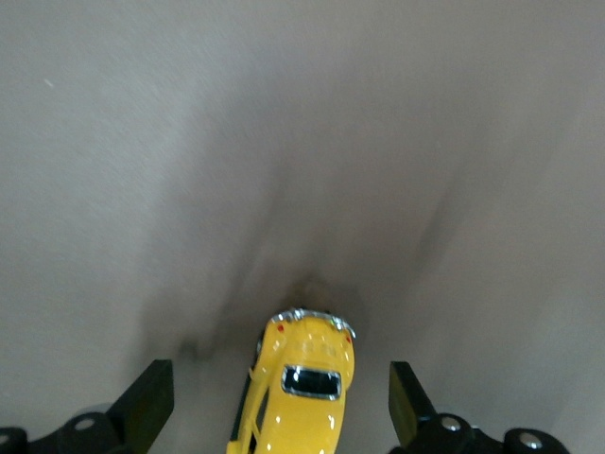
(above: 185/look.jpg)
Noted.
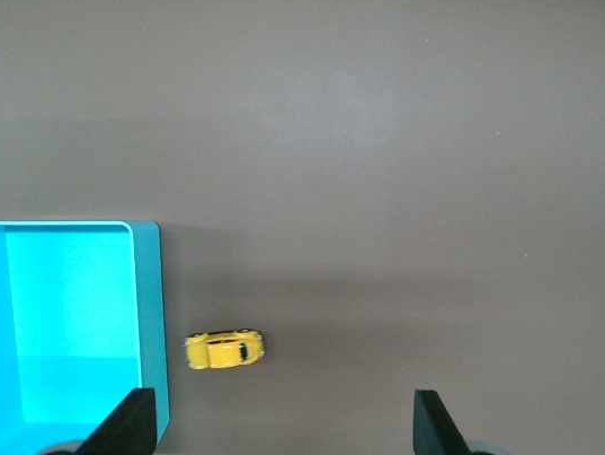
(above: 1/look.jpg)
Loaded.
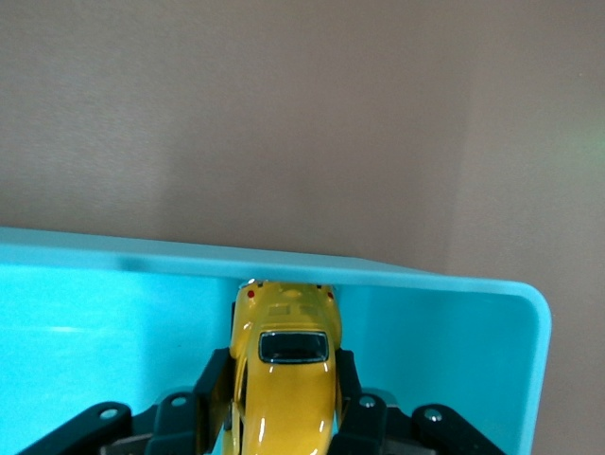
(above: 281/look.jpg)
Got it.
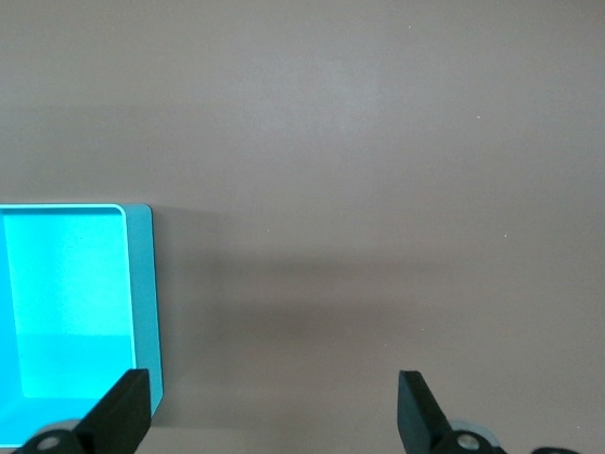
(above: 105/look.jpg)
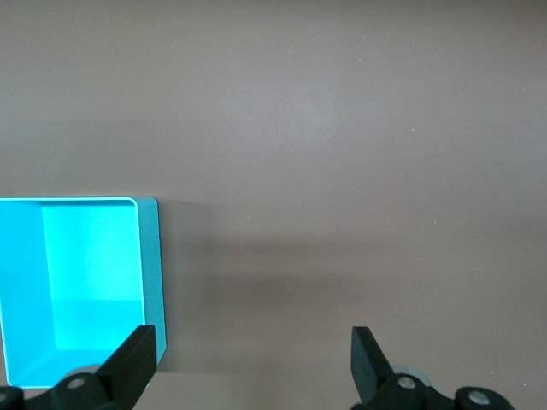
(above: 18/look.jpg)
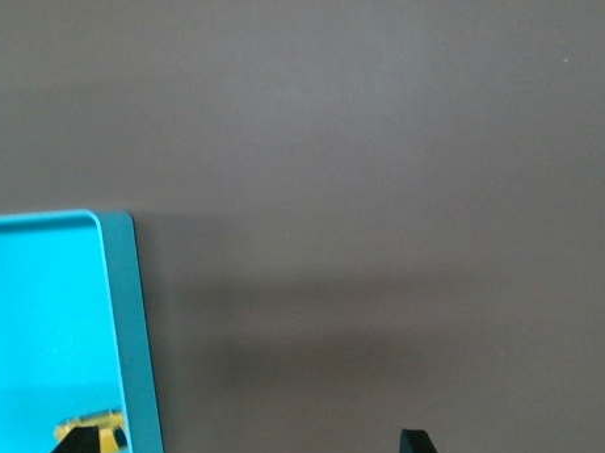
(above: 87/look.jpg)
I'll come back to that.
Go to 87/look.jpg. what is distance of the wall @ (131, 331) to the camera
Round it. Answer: 0.51 m.
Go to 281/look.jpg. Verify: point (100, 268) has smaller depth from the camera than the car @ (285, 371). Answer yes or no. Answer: Yes.
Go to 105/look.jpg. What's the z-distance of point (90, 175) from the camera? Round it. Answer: 0.59 m.
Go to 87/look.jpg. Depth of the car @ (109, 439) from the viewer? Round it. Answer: 0.54 m.
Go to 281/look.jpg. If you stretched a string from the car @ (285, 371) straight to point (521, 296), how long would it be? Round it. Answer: 0.09 m.
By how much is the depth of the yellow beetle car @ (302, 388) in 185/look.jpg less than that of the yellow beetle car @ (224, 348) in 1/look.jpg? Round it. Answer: 0.42 m.
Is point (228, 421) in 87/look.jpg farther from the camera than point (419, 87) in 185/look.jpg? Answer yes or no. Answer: Yes.
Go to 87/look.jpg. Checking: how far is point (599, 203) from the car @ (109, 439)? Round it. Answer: 0.58 m.
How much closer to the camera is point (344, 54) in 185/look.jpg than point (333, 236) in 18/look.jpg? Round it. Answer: 0.46 m.
